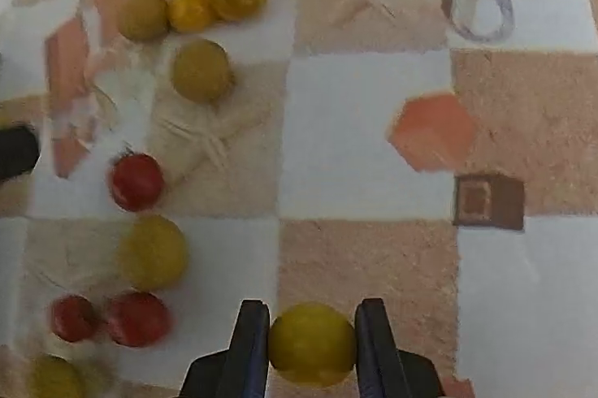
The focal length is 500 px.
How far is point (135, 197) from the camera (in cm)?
18.2
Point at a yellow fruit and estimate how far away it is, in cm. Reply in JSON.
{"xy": [309, 341], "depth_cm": 10.9}
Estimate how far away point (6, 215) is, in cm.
21.6
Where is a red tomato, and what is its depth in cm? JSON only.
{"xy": [138, 319], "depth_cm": 16.7}
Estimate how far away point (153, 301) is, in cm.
17.1
